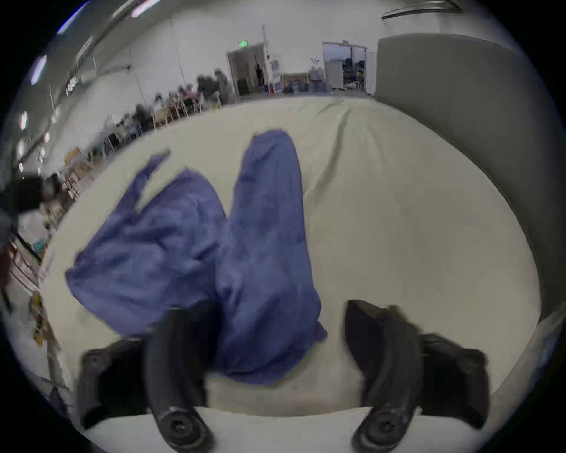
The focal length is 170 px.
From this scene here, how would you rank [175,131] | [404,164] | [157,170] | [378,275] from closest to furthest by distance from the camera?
[378,275] → [404,164] → [157,170] → [175,131]

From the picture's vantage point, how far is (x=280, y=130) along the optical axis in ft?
1.337

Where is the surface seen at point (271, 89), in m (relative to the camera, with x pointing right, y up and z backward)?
(-0.436, 5.094, -4.874)

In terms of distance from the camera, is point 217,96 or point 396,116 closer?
point 396,116

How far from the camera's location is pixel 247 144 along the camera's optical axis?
14.42 inches

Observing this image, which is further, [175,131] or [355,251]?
[175,131]

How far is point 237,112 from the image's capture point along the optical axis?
710 millimetres

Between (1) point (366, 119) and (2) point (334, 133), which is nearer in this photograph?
(2) point (334, 133)

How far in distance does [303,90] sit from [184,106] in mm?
3914

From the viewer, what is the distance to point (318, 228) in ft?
0.620

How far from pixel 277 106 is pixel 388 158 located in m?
0.624

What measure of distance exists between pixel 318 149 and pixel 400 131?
0.354 m

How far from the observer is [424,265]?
14.2 cm

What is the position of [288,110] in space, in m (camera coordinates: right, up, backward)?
(0.022, 0.481, -0.589)

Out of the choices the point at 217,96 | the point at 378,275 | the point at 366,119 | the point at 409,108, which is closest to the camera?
the point at 378,275

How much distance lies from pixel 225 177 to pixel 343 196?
19.5cm

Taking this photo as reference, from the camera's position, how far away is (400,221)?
0.183 m

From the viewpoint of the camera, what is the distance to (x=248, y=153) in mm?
319

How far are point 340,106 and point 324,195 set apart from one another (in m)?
0.663

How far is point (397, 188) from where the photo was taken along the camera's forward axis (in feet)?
0.737

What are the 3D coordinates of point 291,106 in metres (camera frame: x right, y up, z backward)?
(0.042, 0.568, -0.657)

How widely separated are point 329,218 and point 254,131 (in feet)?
1.244

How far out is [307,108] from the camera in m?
0.591
